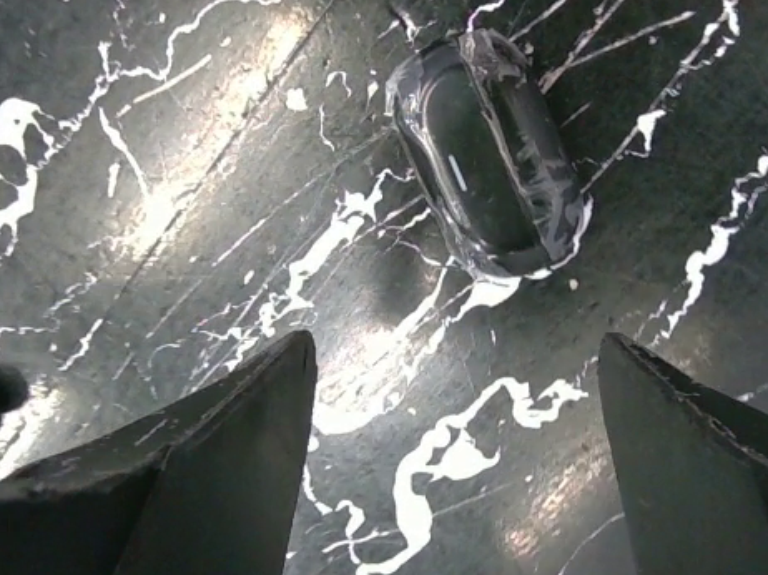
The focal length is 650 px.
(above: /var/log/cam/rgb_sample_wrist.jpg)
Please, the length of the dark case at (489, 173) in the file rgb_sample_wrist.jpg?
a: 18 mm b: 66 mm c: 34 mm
b
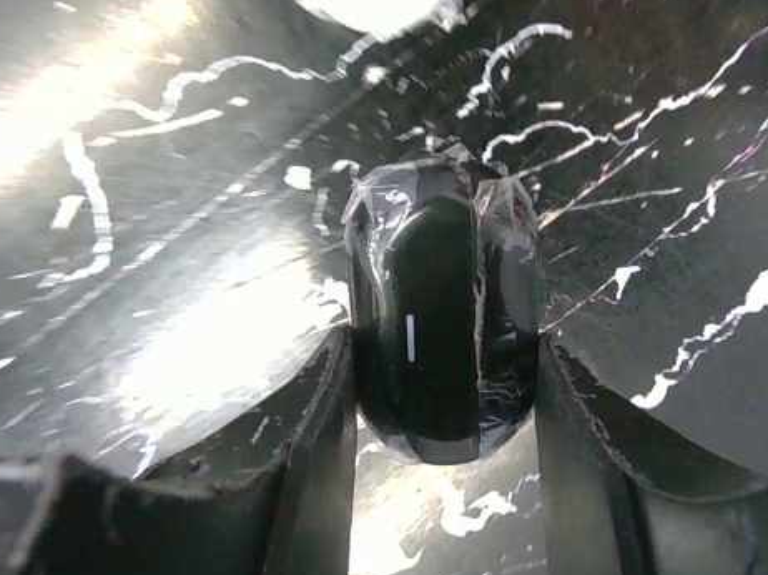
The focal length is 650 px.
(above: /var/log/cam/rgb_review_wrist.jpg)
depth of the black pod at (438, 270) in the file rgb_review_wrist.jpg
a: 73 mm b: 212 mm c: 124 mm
c
